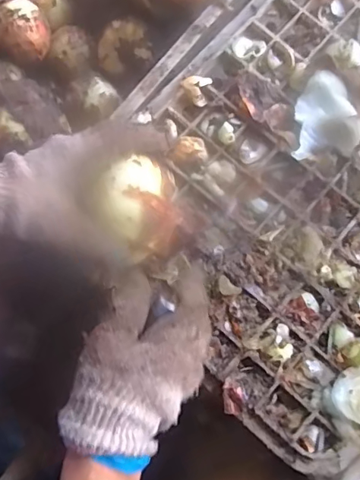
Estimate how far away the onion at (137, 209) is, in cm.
37.6
